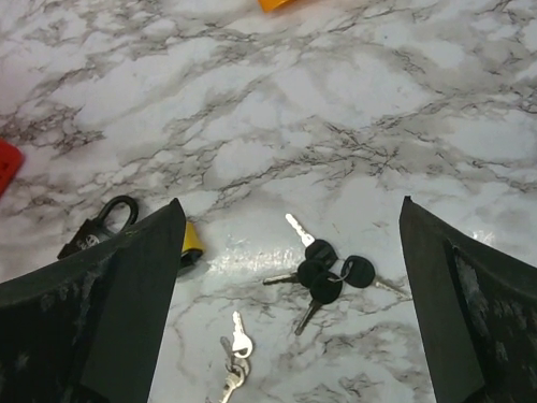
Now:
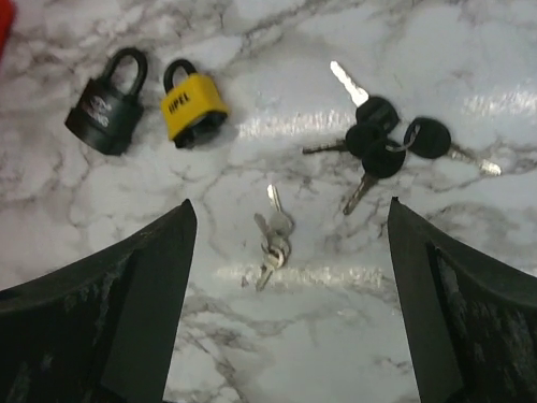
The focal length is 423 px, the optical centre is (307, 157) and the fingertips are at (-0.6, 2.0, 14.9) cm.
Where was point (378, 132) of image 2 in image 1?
[321, 267]
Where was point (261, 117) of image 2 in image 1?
[230, 255]
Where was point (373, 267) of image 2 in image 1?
[319, 381]
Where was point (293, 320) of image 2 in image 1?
out of view
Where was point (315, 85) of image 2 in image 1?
[274, 230]
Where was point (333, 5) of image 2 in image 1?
[288, 172]
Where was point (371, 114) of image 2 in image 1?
[316, 253]
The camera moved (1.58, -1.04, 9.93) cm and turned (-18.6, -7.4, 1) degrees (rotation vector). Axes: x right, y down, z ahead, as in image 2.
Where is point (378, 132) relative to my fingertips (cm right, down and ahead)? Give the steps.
In image 1: (321, 267)
Lens distortion: small
With the camera's turn undone = (321, 267) rotated by (18.6, 7.4, -1) degrees = (376, 127)
Disparity in y = 127 - 132 = -5 px, too small to triangulate
Estimated depth ≈ 28.4 cm
Right of the camera = (x - centre x) · depth / focal length = (378 - 307) · 28.4 / 423 = 4.8 cm
Down from the camera = (y - centre y) · depth / focal length = (132 - 157) · 28.4 / 423 = -1.7 cm
Offset = (right, down, depth) - fingertips = (4.8, -1.7, 28.4) - (-0.6, 2.0, 14.9) = (5.4, -3.7, 13.5) cm
Would closing now pinch that exact spot? no
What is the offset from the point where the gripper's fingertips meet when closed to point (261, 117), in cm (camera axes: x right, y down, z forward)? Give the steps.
In image 1: (230, 255)
Lens distortion: small
With the camera's turn undone = (230, 255) rotated by (18.6, 7.4, -1) degrees = (287, 116)
Disparity in x = 287 - 261 = 26 px
Pixels from centre = 287 - 307 = -20 px
Depth = (focal length · move right - pixels from centre · move ahead) / disparity = (423 · 1.58 - (-20) · 9.93) / 26 = (668.34 - (-198.6)) / 26 = 866.94 / 26 = 33.3 cm
Right of the camera = (x - centre x) · depth / focal length = (261 - 307) · 33.3 / 423 = -3.6 cm
Down from the camera = (y - centre y) · depth / focal length = (117 - 157) · 33.3 / 423 = -3.1 cm
Offset = (right, down, depth) - fingertips = (-3.6, -3.1, 33.3) - (-0.6, 2.0, 14.9) = (-3.0, -5.1, 18.4) cm
Would closing now pinch that exact spot? no
